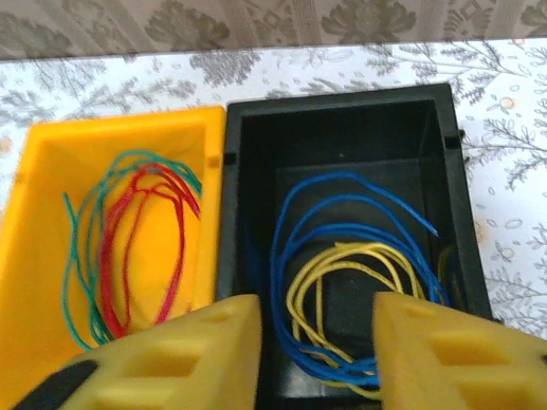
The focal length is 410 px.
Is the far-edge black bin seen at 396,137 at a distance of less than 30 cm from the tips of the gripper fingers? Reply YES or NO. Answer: YES
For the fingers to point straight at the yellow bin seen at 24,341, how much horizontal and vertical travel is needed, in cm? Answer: 14.1 to the left, then 9.5 down
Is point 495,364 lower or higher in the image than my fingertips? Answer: lower
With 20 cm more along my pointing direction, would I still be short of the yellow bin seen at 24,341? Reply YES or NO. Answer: NO
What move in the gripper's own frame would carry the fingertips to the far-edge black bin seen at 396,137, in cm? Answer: 5.1 to the right, then 2.5 down, then 16.4 forward
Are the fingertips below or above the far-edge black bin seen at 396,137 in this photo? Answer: below
